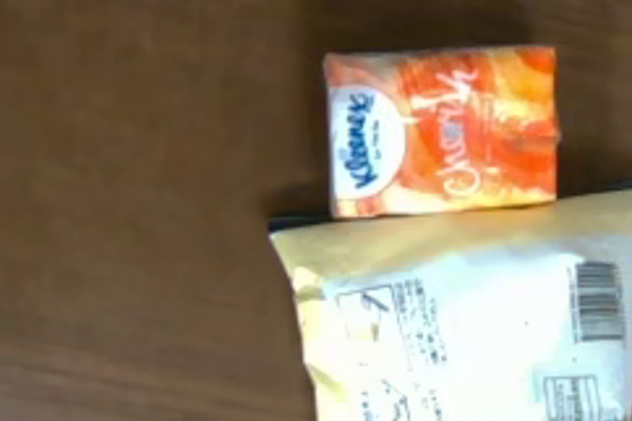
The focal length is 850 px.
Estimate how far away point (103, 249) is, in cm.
30.9
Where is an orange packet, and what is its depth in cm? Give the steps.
Location: (445, 126)
Endpoints: (331, 137), (555, 125)
Size in pixels = sqrt((555 - 331)^2 + (137 - 125)^2) = 224 px
Actual size ≈ 7.3 cm
Distance = focal length * actual size / size in pixels = 850 * 7.3 / 224 = 27.7 cm
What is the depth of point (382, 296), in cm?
27.4
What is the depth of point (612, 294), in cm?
27.0
